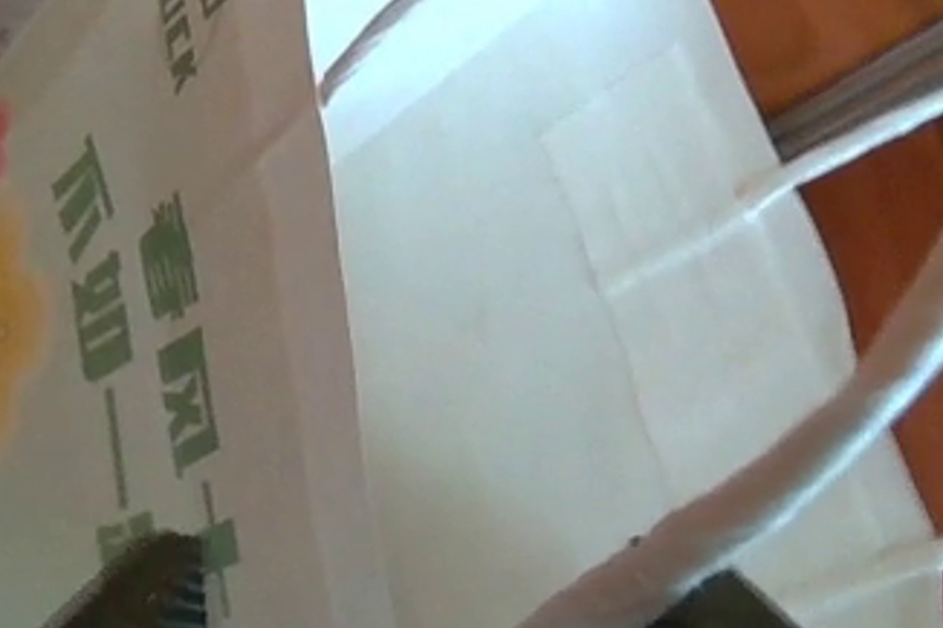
1. which way to nudge the arm for the paper bag near column 175, row 241, left or right
Should be left.
2. Where along the depth axis is the paper bag near column 175, row 241, counting from the camera?
Approximately 17.1 centimeters.
